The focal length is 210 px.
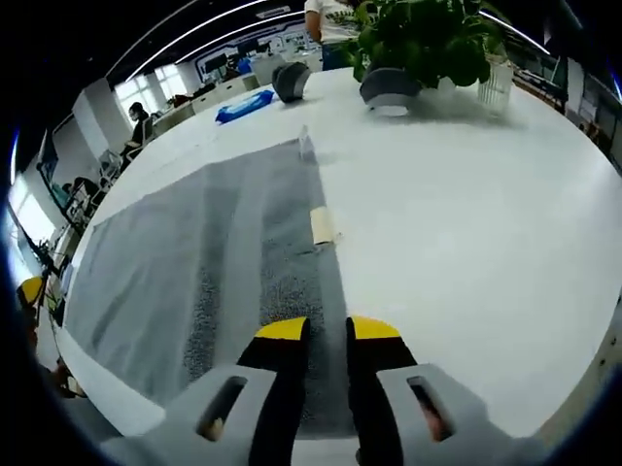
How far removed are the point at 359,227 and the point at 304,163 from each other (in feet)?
0.405

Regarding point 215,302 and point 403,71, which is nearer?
point 215,302

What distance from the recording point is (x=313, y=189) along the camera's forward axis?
214 millimetres

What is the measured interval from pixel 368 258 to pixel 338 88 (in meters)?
0.518

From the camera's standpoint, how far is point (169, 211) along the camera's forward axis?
25.4 centimetres

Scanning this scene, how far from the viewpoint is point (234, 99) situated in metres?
0.729

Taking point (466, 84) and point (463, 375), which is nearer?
point (463, 375)

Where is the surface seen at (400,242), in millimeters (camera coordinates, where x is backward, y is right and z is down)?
(-156, 63, 12)

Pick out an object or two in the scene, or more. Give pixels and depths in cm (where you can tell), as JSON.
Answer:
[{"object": "small beige label", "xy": [321, 225], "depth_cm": 18.1}, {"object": "blue pack", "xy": [243, 105], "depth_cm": 48.0}, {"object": "towel", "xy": [165, 262], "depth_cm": 18.8}, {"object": "glass", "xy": [496, 87]}, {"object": "potted plant", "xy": [413, 44]}]

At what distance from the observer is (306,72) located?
0.386 metres

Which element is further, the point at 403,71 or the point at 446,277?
the point at 403,71

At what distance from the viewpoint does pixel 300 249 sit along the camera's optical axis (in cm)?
17.0

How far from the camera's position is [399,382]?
0.055m

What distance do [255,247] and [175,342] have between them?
0.400ft

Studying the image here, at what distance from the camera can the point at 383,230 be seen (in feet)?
0.544

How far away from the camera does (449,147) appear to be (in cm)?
22.7

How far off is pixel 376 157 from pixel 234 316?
22.4 cm

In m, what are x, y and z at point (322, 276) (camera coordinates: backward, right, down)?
(-0.150, 0.000, 0.037)
